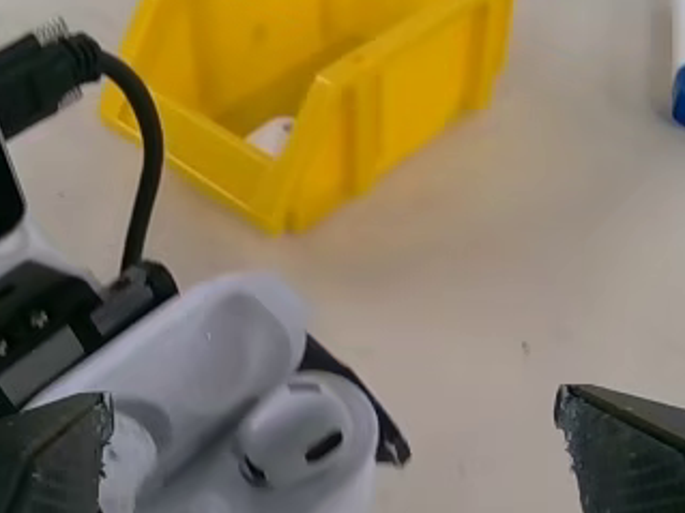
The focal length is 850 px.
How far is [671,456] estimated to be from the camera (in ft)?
0.250

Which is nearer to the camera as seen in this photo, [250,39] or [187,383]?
[187,383]

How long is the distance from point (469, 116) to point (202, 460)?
13.32 inches

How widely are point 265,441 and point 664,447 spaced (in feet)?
0.211

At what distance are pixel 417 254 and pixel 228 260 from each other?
82 millimetres

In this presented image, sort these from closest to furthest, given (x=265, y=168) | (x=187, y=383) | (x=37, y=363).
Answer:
(x=187, y=383) → (x=37, y=363) → (x=265, y=168)

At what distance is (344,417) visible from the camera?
130mm

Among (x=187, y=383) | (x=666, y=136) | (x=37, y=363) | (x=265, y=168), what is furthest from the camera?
(x=666, y=136)

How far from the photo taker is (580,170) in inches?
16.40

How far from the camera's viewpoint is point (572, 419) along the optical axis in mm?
106

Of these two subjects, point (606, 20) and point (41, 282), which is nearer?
point (41, 282)

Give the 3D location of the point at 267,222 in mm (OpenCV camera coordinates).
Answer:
(-31, -14, 357)

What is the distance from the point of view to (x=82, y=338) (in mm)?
174

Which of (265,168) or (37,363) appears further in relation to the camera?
(265,168)

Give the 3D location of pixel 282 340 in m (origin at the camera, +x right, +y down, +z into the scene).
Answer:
(-0.010, 0.014, 0.138)

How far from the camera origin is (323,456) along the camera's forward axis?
0.422 ft

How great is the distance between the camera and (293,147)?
345 mm

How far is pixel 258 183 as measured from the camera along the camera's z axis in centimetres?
35.5

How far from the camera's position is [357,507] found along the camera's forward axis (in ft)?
0.444

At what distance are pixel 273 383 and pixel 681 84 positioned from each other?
1.180ft

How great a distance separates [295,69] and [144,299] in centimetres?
30.4

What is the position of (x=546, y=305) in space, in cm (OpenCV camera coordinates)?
(8.3, 2.1, 35.4)

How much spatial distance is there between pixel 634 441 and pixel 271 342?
0.067 meters
